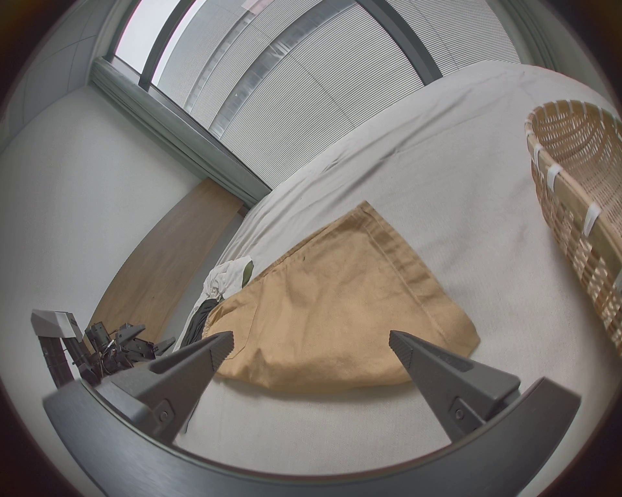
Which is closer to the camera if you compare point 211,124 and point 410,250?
Pretty sure it's point 410,250.

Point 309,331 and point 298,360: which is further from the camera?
Point 309,331 is the farther one.

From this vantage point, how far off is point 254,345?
That's 0.21 meters.

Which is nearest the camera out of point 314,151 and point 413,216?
Pretty sure it's point 413,216.

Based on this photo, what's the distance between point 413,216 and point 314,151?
That's roughly 1.07 meters.

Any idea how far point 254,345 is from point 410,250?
About 0.24 meters, straight-line.

